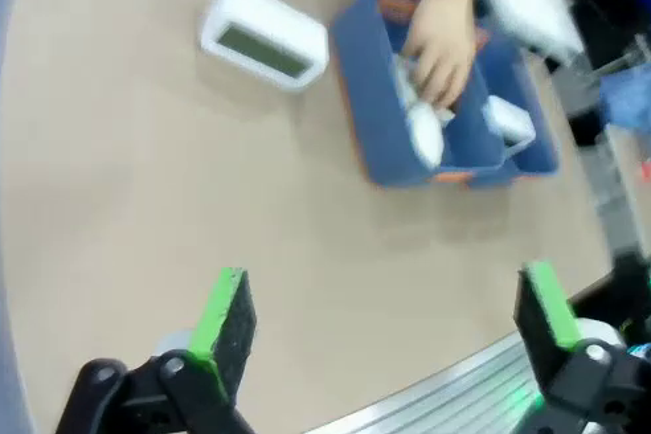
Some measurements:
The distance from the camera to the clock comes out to 19 inches.
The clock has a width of 3 inches.
